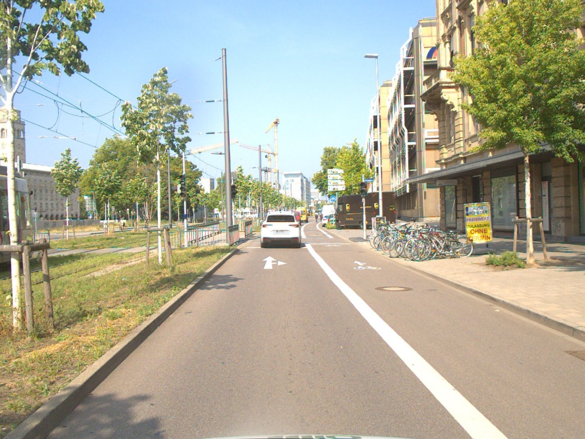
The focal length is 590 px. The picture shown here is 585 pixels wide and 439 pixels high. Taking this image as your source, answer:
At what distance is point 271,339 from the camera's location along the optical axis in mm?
7258

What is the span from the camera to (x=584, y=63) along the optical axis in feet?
45.4

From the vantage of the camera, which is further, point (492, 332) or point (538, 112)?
point (538, 112)

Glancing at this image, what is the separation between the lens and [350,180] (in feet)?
196

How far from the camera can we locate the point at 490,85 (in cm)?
1495

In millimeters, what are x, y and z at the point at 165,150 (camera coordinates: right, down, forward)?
(-3772, -1939, 17398)

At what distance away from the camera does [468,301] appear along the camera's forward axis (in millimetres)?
10440

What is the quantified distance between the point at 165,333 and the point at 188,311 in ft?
5.40

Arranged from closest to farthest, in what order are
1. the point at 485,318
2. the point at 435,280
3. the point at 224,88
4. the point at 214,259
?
the point at 485,318 → the point at 435,280 → the point at 214,259 → the point at 224,88

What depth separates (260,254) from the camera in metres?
22.1

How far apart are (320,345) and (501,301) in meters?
4.61

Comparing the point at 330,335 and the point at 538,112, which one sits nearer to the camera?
the point at 330,335

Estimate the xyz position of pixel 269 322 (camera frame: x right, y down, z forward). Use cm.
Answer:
(-33, 140, 841)

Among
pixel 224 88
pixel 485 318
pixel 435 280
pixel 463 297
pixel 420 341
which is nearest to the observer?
pixel 420 341

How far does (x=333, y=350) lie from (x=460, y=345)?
1.57 meters

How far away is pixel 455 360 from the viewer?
21.0 feet

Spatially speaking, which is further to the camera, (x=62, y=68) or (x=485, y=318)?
(x=485, y=318)

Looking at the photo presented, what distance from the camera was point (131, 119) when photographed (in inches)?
673

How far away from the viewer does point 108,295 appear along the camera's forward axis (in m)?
11.4

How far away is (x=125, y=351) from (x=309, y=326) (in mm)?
2735

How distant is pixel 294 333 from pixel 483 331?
8.23 ft

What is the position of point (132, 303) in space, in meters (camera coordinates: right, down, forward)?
(-2.59, 1.30, 9.52)

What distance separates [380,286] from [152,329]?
244 inches
